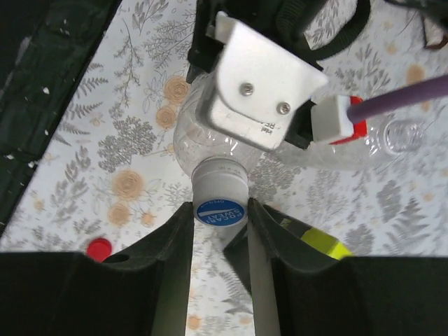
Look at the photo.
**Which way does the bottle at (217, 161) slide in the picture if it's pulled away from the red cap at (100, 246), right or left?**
Right.

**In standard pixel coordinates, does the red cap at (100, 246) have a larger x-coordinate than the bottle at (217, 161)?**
No.

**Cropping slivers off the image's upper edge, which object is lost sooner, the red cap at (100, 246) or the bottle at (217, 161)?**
The bottle.

